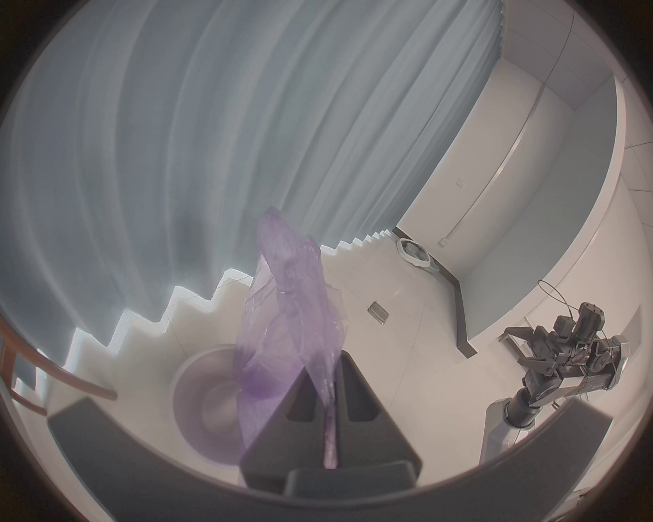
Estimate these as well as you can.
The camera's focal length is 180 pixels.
The vector from the surface at column 461, row 254 to the surface at column 455, row 121 has a length of 1.41 metres.
The range from the camera to the surface at column 455, row 121 is 1.09 metres.
Seen from the camera, the surface at column 452, row 145 lies at a depth of 1.43 metres.
Of the surface at column 462, row 318 and the surface at column 420, row 412, the one with the larger depth is the surface at column 462, row 318.
The surface at column 467, row 184 sits 1.49 metres from the camera.
From the viewpoint of this photo, the surface at column 384, row 306 is 1.02 metres away.
Seen from the camera, the surface at column 461, row 254 lies at a depth of 1.76 metres.
The surface at column 452, row 145 and the surface at column 467, row 184 are 0.45 metres apart.
